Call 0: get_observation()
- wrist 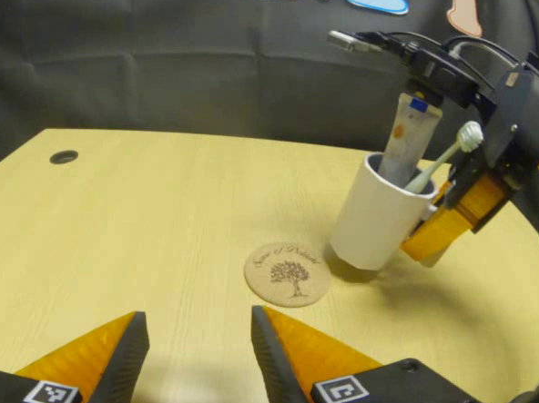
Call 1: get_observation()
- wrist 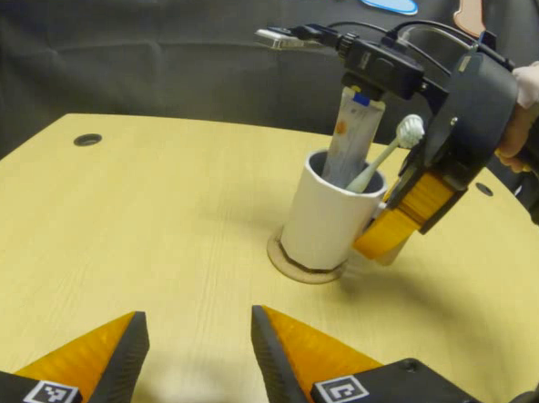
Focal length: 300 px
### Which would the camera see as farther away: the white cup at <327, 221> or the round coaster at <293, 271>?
The round coaster.

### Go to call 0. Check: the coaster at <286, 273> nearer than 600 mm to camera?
Yes.

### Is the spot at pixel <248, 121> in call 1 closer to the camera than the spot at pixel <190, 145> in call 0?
No.

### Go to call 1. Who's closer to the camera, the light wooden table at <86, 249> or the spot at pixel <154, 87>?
The light wooden table at <86, 249>.

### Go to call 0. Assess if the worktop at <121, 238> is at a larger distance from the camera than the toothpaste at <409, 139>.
Yes.

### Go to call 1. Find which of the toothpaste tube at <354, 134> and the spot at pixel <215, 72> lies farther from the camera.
The spot at pixel <215, 72>.

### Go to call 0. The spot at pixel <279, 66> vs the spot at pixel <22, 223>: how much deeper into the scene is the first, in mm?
335 mm.

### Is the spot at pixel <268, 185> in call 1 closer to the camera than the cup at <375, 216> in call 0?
No.

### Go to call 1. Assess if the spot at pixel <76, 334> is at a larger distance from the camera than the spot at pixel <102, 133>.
No.

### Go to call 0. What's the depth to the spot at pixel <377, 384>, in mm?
72 mm.

